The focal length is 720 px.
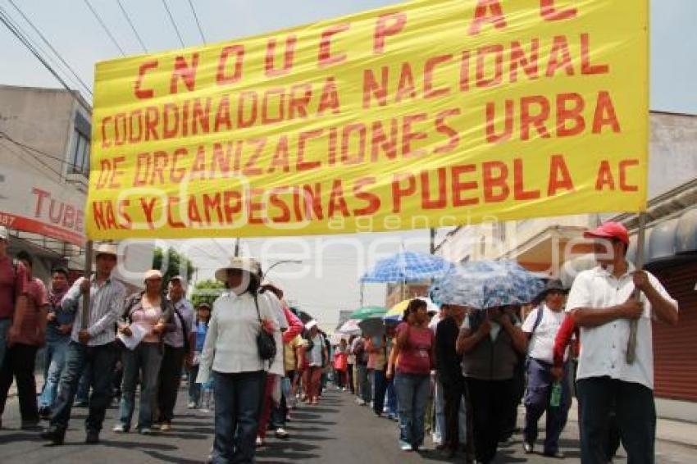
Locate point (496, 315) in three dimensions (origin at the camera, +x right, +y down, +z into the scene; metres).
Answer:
(1.29, 0.72, 6.27)

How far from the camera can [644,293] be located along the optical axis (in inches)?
160

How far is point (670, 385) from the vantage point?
53.5 ft

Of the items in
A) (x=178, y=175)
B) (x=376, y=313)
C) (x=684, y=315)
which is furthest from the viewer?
(x=376, y=313)

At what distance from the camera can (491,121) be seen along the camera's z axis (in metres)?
5.05

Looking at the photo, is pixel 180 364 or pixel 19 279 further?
pixel 180 364

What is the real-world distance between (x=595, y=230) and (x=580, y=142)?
0.64 m

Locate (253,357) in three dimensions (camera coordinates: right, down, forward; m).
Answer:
(-0.74, 0.99, 5.67)

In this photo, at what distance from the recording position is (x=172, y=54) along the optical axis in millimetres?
6367

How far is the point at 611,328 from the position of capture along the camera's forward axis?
4.20 metres

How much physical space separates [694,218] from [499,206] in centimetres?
979

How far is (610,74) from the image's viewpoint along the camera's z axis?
476 cm

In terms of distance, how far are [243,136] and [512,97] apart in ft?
7.17

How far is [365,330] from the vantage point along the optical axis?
14.6m

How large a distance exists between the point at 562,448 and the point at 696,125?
57.2 ft

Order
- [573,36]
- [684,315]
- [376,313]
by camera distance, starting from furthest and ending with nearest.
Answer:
[376,313] → [684,315] → [573,36]

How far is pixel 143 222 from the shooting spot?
6051 millimetres

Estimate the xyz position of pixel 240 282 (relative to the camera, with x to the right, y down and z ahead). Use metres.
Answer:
(-0.88, 0.41, 5.89)

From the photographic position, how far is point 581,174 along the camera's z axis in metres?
4.68

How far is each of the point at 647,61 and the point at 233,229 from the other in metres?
3.21

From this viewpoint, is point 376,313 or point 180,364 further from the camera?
point 376,313

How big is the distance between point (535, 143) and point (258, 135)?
221cm

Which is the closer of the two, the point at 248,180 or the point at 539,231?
the point at 248,180
